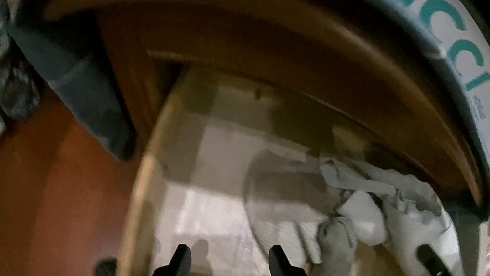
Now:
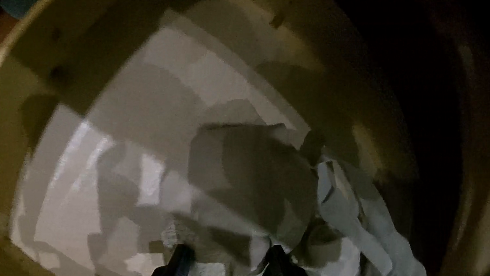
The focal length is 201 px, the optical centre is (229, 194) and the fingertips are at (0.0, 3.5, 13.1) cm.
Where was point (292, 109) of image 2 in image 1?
[290, 142]
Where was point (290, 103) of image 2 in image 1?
[287, 139]
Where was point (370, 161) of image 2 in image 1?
[356, 143]
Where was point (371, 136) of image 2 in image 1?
[348, 130]
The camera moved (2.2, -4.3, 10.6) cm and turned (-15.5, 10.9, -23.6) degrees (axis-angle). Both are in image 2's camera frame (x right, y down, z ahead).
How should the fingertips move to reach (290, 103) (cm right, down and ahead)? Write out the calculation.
Same point in image 1: (287, 139)
Lens distortion: too large to triangulate
Depth ≈ 14.5 cm
Right of the camera ≈ 4.9 cm
Down from the camera ≈ -7.3 cm
From the fingertips = (right, down, depth) - fingertips = (4.9, -7.3, 14.5) - (0.0, 3.5, 13.1) = (4.9, -10.8, 1.4) cm
If I closed now, would that point be between the fingertips? no
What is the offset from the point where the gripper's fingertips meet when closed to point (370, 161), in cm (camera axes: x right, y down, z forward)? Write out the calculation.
Same point in image 1: (356, 143)
Lens distortion: large, but it has little effect on this depth
Without the rotation = (356, 143) rotated by (15.5, -10.9, 23.6) degrees = (335, 138)
Disparity in x = 335 - 370 = -35 px
Pixels from centre = 335 - 229 = 106 px
Depth = (focal length × move right - pixels from centre × move ahead) / disparity = (201 × 2.2 - 106 × 10.6) / (-35) = (442.2 - 1123.6) / (-35) = -681.4 / (-35) = 19.5 cm
Right of the camera ≈ 17.0 cm
Down from the camera ≈ -3.9 cm
From the fingertips = (right, down, depth) - fingertips = (17.0, -3.9, 19.5) - (0.0, 3.5, 13.1) = (17.0, -7.4, 6.4) cm
If I closed now, would that point be between the fingertips? no
